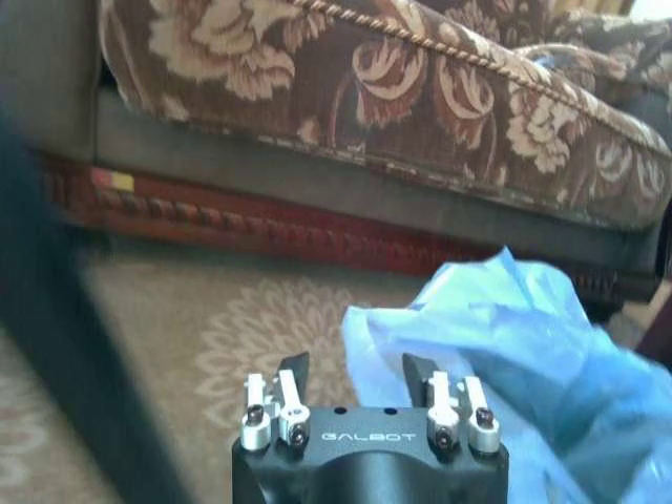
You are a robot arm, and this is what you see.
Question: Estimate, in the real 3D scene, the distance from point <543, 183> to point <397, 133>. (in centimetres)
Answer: 36.1

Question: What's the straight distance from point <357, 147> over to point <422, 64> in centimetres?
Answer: 15.1

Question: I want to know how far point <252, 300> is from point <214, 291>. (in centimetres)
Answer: 7.4

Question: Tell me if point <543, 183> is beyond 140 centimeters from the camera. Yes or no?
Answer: no

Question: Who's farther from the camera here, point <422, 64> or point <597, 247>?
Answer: point <597, 247>

